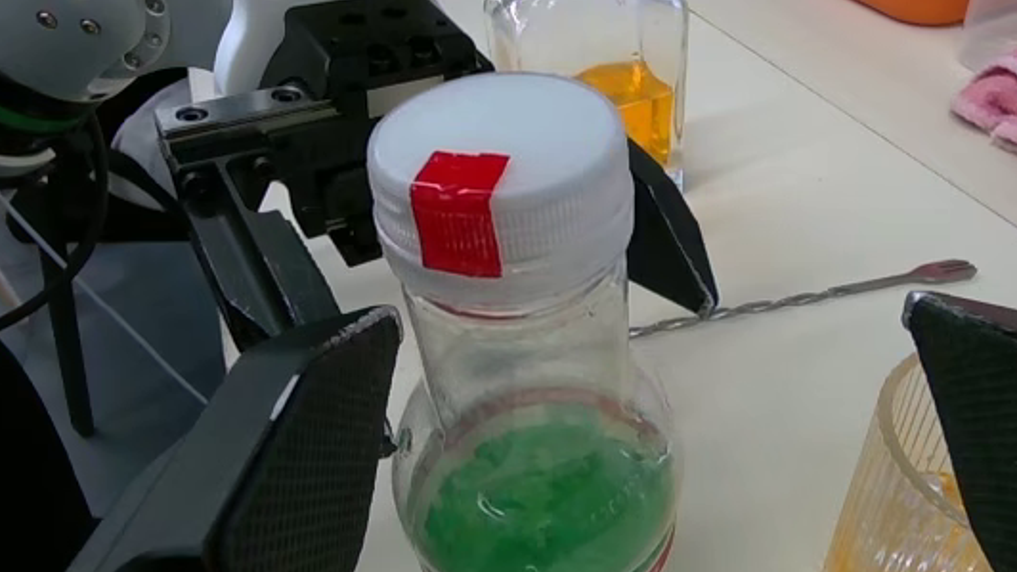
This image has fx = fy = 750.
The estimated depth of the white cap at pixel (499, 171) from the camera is 9.6 cm.
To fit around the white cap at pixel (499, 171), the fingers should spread 3.5 cm.
